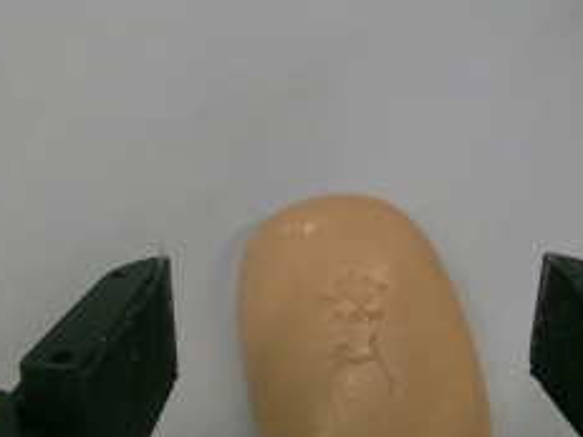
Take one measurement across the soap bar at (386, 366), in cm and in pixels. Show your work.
True size ≈ 5.7 cm
Edges: (250, 398), (473, 346)
Size in pixels = √((473 - 250)² + (398 - 346)²) = 229 px
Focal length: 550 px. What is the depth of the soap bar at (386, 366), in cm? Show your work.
Depth = focal length · true size / size in pixels = 550 · 5.7 / 229 = 13.7 cm
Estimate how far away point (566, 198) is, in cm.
17.8
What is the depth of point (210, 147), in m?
0.19
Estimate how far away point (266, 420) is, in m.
0.13
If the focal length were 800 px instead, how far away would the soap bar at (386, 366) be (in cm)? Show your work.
Depth = focal length · true size / size in pixels = 800 · 5.7 / 229 = 19.9 cm
